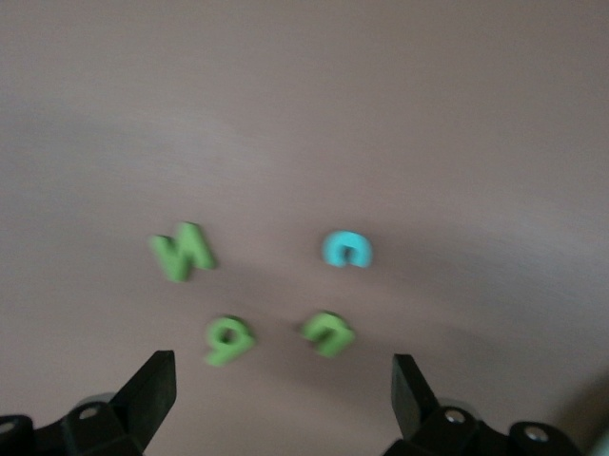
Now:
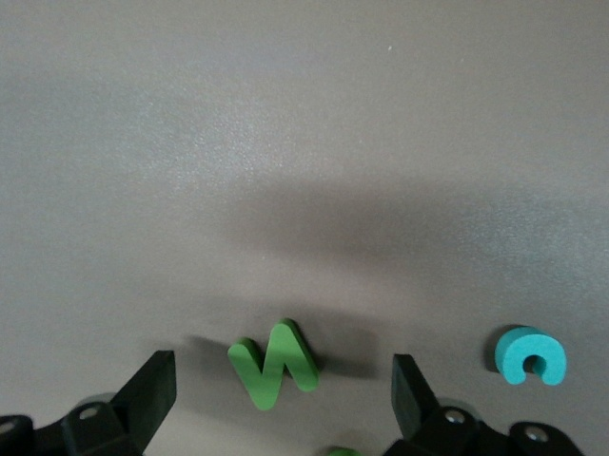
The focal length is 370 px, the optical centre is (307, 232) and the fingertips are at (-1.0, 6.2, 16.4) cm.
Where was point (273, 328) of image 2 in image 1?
[182, 225]
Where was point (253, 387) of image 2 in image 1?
[168, 265]
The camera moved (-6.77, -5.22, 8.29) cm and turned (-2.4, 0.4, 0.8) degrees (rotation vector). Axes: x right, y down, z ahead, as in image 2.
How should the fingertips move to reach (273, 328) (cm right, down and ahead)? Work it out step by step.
Match in image 1: (182, 225)
Lens distortion: small
Corrected for the turn = (182, 225) rotated by (2.4, -0.4, -0.8) degrees = (179, 211)
Shift in y = 211 − 328 = -117 px
Pixels from centre = 211 − 232 = -21 px
Depth = (focal length × move down − pixels from centre × move ahead) ÷ shift = (370 × (-5.22) − (-21) × 8.29) ÷ (-117) = (-1931.4 − (-174.09)) ÷ (-117) = -1757.31 ÷ (-117) = 15.0 cm
Right of the camera = (x − centre x) × depth ÷ focal length = (273 − 307) × 15.0 ÷ 370 = -1.4 cm
Down from the camera = (y − centre y) × depth ÷ focal length = (328 − 232) × 15.0 ÷ 370 = 3.9 cm
Offset = (right, down, depth) − fingertips = (-1.4, 3.9, 15.0) − (-1.0, 6.2, 16.4) = (-0.4, -2.3, -1.4) cm
Between the fingers? no
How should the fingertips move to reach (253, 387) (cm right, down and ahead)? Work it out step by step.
Match in image 1: (168, 265)
Lens distortion: small
Corrected for the turn = (168, 265) rotated by (2.4, -0.4, -0.8) degrees = (166, 251)
Shift in y = 251 − 387 = -136 px
Pixels from centre = 251 − 232 = 19 px
Depth = (focal length × move down − pixels from centre × move ahead) ÷ shift = (370 × (-5.22) − 19 × 8.29) ÷ (-136) = (-1931.4 − 157.51) ÷ (-136) = -2088.91 ÷ (-136) = 15.4 cm
Right of the camera = (x − centre x) × depth ÷ focal length = (253 − 307) × 15.4 ÷ 370 = -2.2 cm
Down from the camera = (y − centre y) × depth ÷ focal length = (387 − 232) × 15.4 ÷ 370 = 6.5 cm
Offset = (right, down, depth) − fingertips = (-2.2, 6.5, 15.4) − (-1.0, 6.2, 16.4) = (-1.2, 0.3, -1.0) cm
Between the fingers? yes
